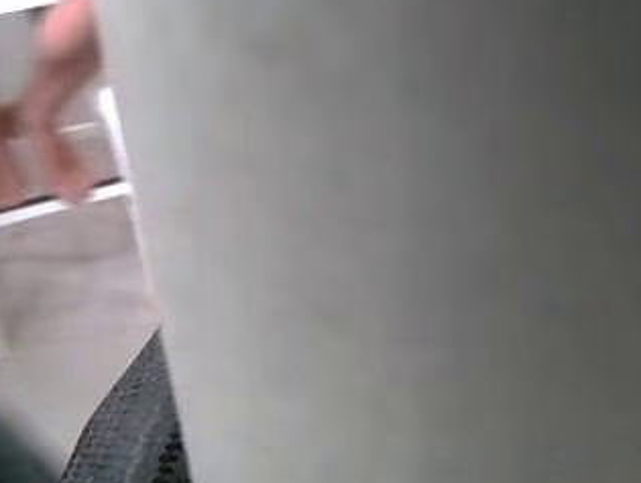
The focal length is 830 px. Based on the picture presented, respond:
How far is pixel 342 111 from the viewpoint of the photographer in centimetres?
4.5

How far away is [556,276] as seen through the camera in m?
0.046

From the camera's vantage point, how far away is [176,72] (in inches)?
1.94

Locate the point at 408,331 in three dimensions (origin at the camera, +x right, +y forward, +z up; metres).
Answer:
(0.005, 0.050, -0.005)

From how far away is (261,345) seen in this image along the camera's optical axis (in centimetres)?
5.5

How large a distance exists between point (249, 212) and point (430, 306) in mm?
12

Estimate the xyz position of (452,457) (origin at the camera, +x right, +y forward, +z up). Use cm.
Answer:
(0.9, 5.4, -1.4)

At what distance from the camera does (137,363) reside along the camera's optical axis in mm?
77

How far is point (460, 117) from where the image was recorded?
0.141 ft

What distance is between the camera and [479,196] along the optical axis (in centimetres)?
4.5

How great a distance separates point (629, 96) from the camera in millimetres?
41

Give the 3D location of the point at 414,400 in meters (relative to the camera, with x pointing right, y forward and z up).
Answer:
(0.006, 0.053, -0.010)

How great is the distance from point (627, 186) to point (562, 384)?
0.044 ft

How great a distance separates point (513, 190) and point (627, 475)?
21 mm

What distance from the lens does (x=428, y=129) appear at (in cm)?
4.4
